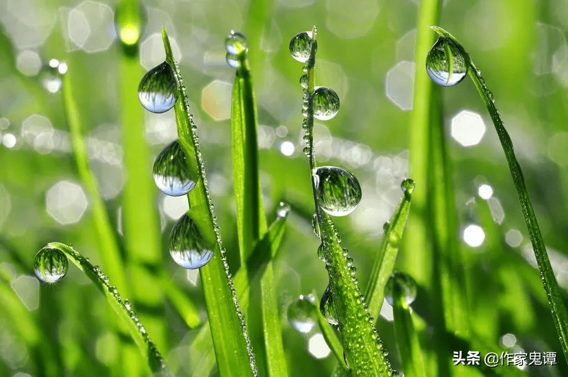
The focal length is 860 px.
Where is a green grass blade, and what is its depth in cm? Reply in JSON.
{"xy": [92, 190], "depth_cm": 6.4}
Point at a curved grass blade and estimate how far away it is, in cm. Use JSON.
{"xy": [387, 252], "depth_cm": 5.2}
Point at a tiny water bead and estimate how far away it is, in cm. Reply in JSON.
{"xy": [173, 171], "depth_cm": 4.7}
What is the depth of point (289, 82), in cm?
9.2
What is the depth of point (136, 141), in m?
0.067
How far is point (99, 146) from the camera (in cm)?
8.6
